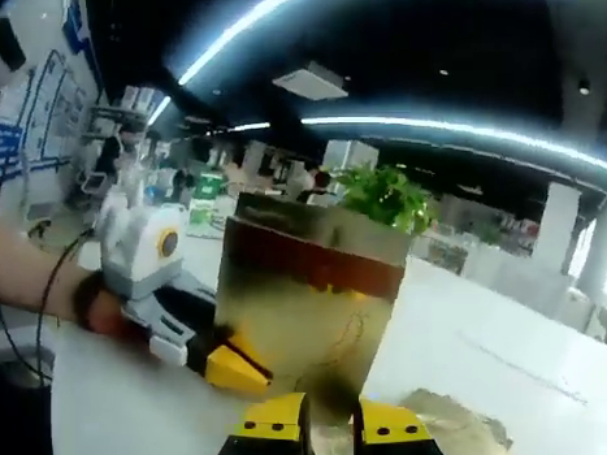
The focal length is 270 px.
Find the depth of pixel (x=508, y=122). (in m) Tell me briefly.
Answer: Estimated at 3.01 m.
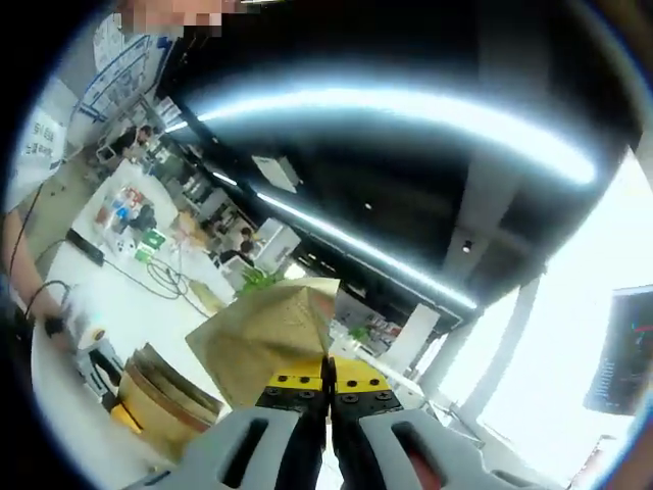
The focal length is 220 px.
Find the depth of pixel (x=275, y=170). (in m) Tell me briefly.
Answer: Estimated at 3.85 m.
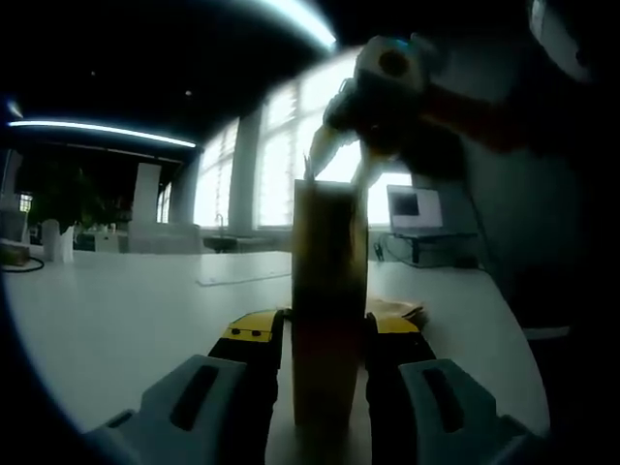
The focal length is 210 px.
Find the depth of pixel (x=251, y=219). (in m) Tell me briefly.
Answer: Estimated at 2.40 m.
